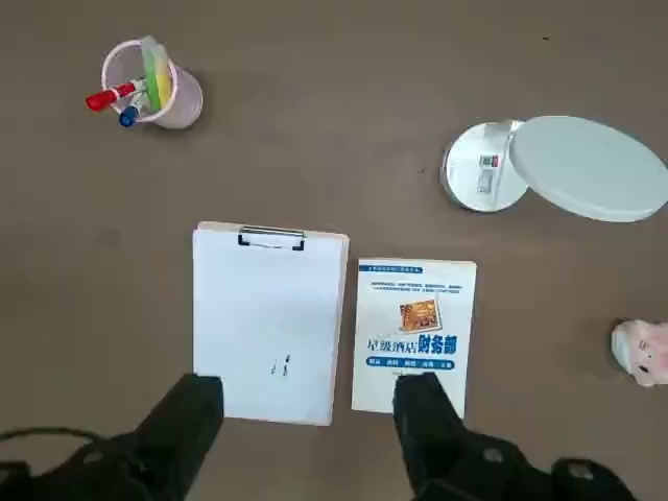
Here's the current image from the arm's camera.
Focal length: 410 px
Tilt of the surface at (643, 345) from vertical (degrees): 38°
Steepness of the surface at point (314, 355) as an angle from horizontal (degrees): 2°
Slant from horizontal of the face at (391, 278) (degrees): 1°
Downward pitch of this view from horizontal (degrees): 81°
